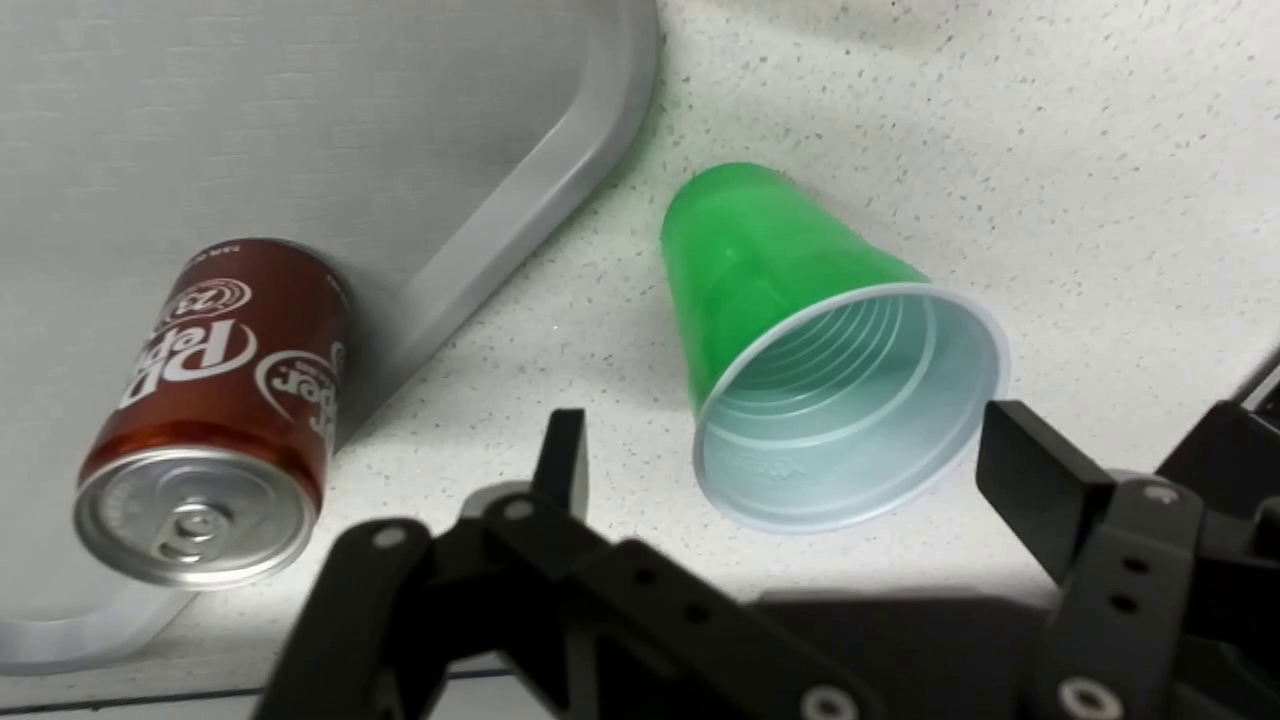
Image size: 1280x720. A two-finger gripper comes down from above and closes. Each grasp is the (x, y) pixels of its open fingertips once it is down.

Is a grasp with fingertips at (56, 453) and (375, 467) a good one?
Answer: Yes

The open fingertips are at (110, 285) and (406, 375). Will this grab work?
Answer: No

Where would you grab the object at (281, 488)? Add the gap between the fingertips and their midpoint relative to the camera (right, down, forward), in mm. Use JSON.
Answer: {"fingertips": [[60, 407], [363, 468]], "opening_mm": 77, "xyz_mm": [-121, 25, 209]}

